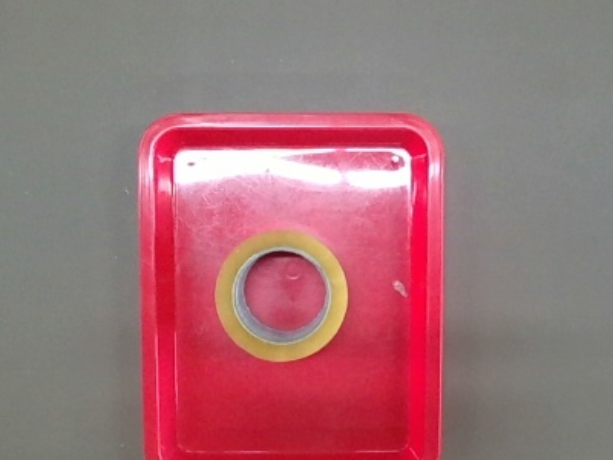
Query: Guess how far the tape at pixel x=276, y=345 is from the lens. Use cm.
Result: It's roughly 50.3 centimetres from the lens.
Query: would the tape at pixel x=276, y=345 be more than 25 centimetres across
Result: no
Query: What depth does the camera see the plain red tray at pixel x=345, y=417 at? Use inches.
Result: The plain red tray at pixel x=345, y=417 sits about 21.9 inches away.
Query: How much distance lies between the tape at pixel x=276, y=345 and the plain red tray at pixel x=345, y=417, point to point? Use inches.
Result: Roughly 4.3 inches.
